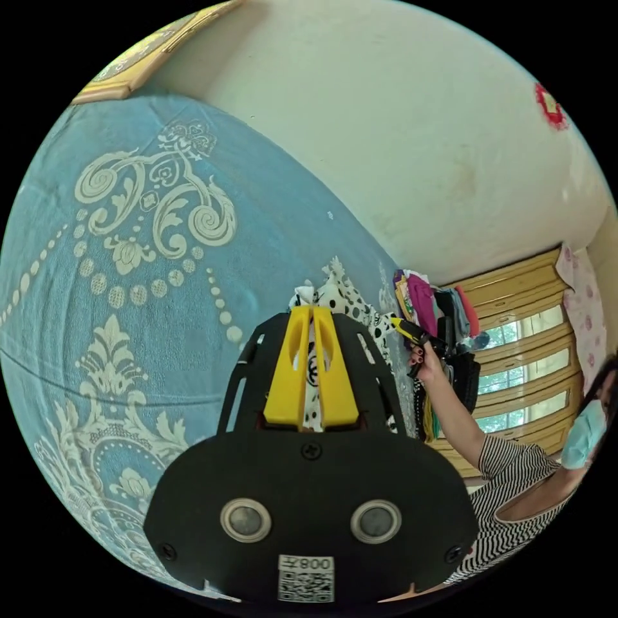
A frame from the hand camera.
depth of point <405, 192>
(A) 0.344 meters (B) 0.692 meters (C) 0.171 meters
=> B
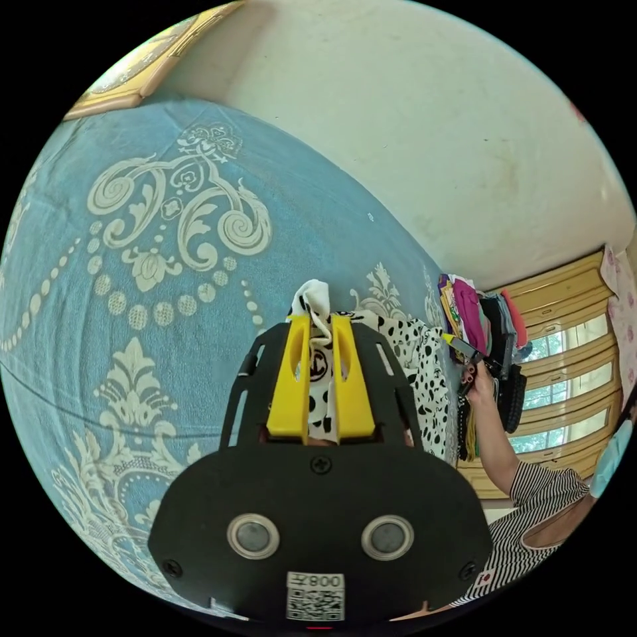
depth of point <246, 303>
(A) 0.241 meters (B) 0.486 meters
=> A
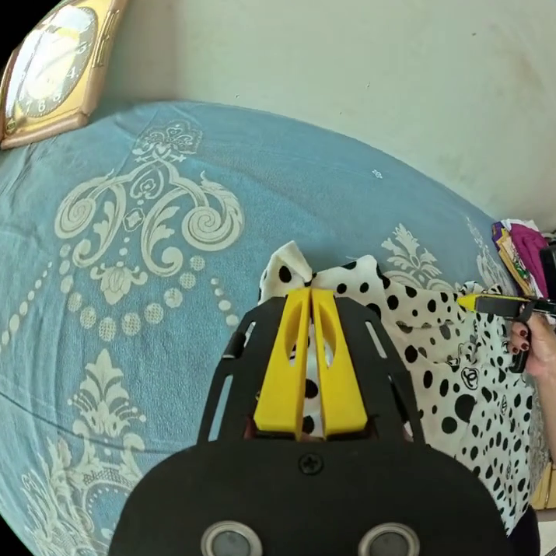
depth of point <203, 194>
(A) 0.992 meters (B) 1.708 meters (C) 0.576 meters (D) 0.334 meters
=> D
